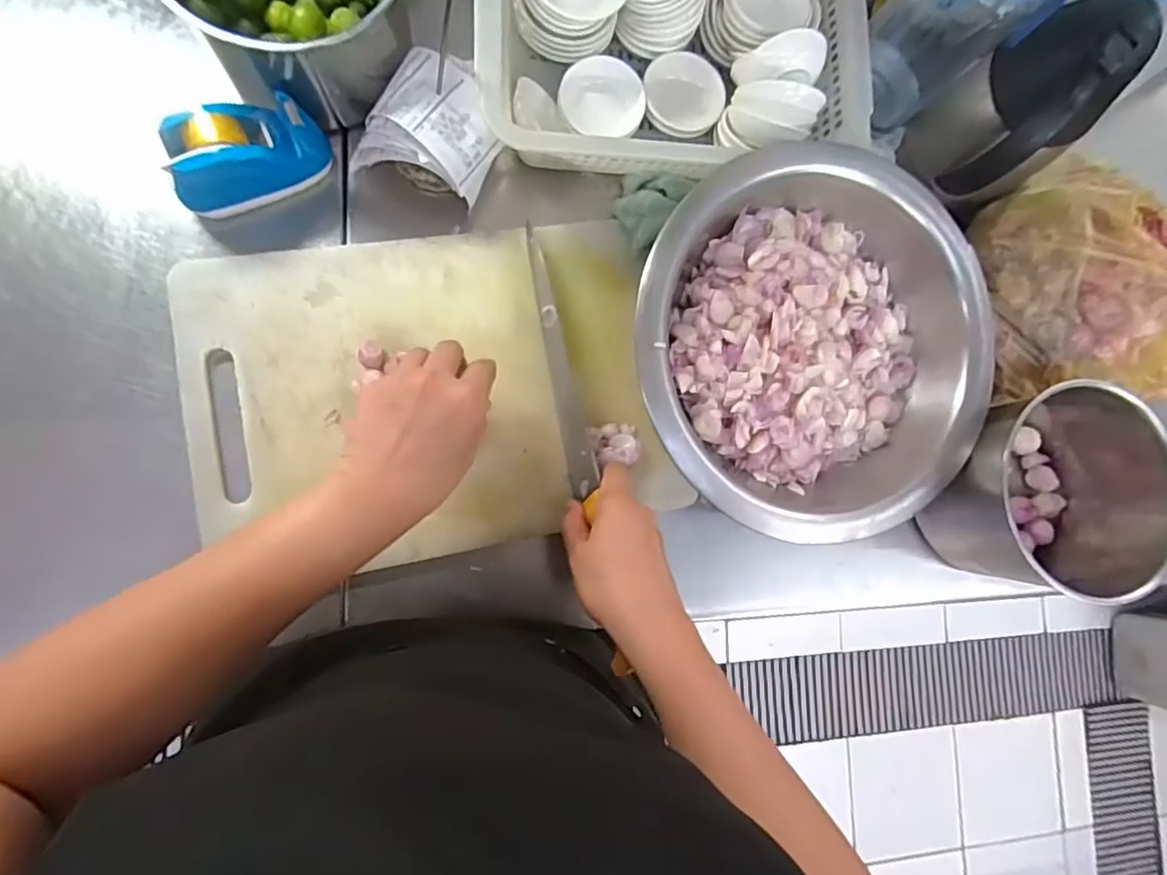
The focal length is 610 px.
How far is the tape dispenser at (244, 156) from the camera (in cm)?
45.8
